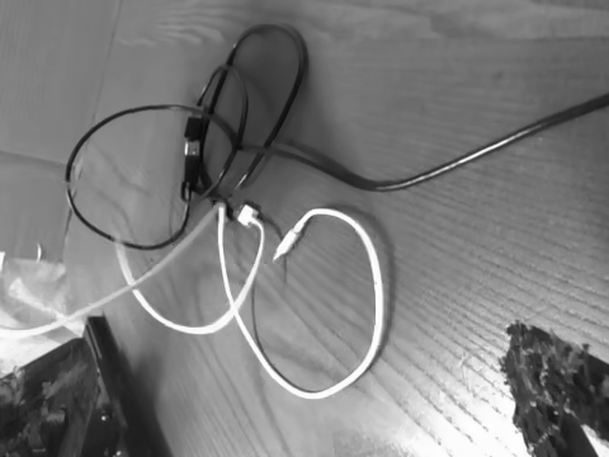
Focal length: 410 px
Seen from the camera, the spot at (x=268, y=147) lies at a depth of 292 mm.
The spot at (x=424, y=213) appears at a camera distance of 200 mm.
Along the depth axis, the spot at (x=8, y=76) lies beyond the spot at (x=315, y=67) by 405 mm.
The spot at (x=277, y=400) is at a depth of 265 mm.
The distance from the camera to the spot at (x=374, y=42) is 240 mm.
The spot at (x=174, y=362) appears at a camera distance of 383 mm.
